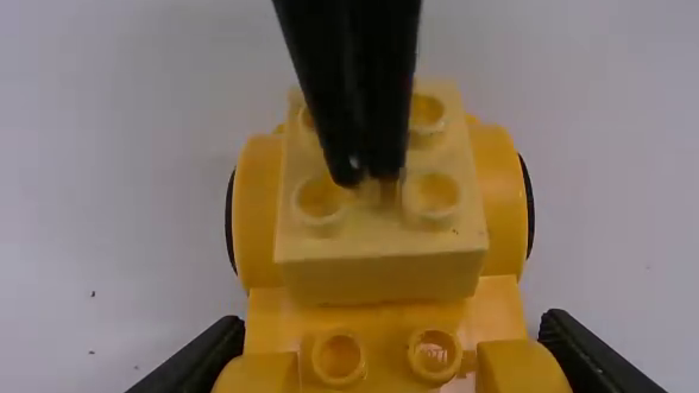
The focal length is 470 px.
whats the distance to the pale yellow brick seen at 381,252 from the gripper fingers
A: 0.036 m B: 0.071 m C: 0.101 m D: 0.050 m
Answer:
A: 0.036 m
